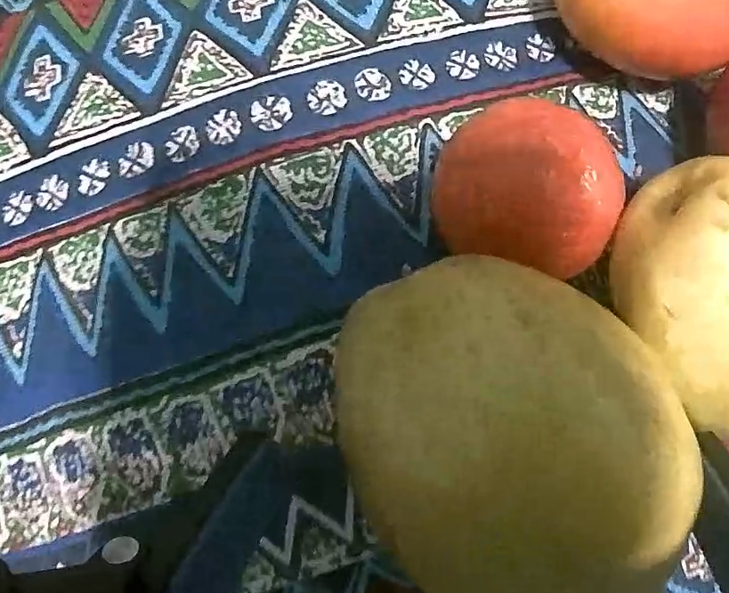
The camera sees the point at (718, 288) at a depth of 0.09 m.
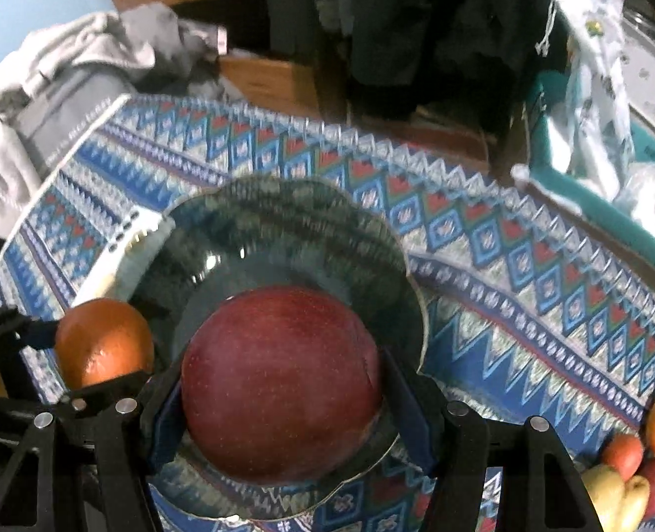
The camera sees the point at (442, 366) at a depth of 0.18 m.
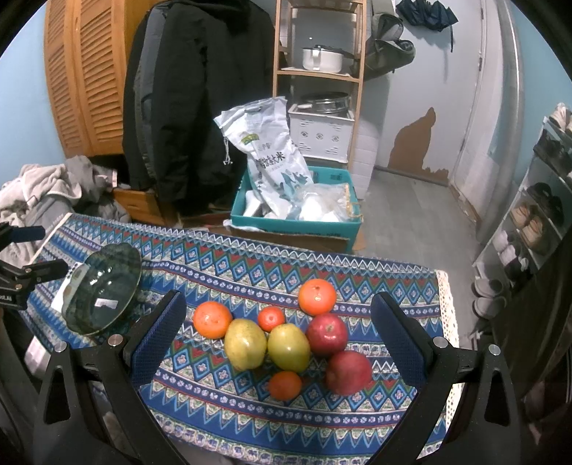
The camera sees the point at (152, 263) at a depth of 0.43 m.
